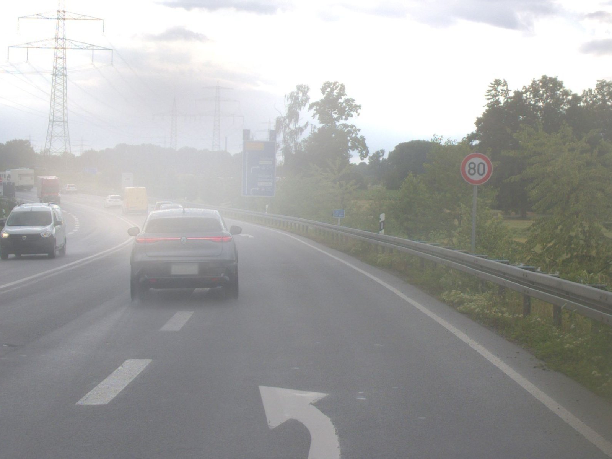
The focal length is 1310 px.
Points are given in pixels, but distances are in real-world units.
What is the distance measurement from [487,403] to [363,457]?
8.24 ft

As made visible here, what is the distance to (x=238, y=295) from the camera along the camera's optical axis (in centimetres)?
2020

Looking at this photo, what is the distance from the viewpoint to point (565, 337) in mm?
14129

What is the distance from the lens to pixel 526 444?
27.3ft

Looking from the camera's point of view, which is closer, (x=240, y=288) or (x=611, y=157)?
(x=240, y=288)

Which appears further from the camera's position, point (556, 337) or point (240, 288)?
point (240, 288)

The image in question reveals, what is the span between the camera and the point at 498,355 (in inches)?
525

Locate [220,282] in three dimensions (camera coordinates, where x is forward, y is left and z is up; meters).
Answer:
(20.12, 1.31, -0.80)

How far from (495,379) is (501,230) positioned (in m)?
40.0

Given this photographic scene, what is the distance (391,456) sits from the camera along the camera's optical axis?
7.95 m

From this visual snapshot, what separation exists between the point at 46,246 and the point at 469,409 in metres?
33.9

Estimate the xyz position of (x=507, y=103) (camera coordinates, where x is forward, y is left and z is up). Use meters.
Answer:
(24.22, -3.72, 2.32)

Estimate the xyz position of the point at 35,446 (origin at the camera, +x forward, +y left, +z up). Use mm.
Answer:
(8342, 1721, -1375)

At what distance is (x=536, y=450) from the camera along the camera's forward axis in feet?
26.5

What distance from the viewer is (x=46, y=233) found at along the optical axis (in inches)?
1667

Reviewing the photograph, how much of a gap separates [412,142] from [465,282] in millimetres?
3130

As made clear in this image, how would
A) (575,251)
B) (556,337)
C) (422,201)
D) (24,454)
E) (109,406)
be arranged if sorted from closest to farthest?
(24,454) → (109,406) → (556,337) → (575,251) → (422,201)

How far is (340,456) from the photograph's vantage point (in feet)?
26.0

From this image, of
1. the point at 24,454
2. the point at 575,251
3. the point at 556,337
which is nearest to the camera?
the point at 24,454

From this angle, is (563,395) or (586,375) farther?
(586,375)

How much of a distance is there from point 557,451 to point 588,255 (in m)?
38.1

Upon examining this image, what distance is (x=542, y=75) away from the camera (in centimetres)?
2421

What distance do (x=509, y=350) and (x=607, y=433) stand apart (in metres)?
5.12
